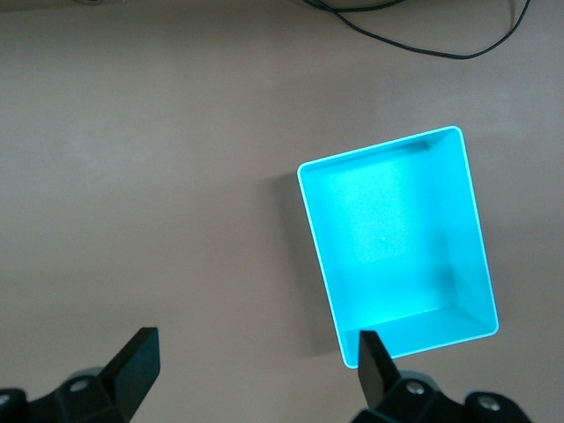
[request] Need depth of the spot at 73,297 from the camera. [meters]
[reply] The depth is 0.607 m.
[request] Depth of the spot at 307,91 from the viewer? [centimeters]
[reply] About 57.0 cm from the camera.
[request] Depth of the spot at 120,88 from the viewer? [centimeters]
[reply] The spot at 120,88 sits about 56.9 cm away.
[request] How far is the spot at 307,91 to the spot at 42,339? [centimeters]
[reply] It comes to 64.8 cm.
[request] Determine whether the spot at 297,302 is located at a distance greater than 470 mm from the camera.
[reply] Yes.
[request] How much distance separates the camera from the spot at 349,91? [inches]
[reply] Looks like 22.4 in.
